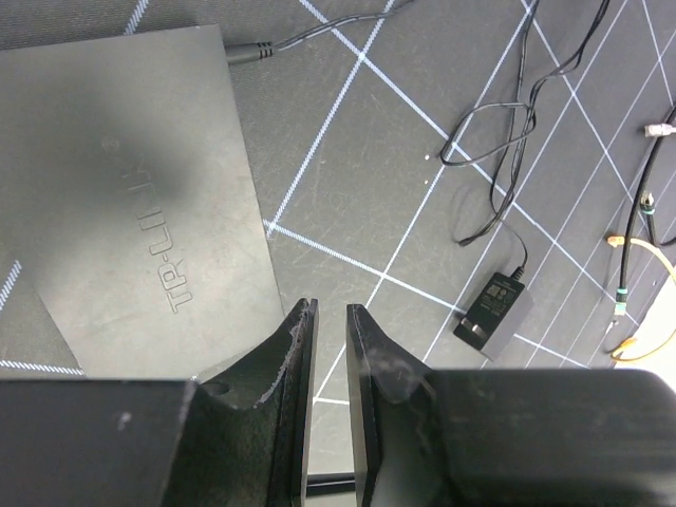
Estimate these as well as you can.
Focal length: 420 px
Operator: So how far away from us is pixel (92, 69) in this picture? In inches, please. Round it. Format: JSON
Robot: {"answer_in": 6}
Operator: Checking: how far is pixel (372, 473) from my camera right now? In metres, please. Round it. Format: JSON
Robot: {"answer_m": 0.06}
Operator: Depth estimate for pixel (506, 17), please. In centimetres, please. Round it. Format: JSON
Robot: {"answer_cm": 28}
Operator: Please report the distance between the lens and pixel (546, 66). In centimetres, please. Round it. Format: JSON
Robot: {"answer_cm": 33}
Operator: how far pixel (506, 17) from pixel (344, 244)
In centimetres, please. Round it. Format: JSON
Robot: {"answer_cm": 19}
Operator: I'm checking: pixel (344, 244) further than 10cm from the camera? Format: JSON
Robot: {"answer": true}
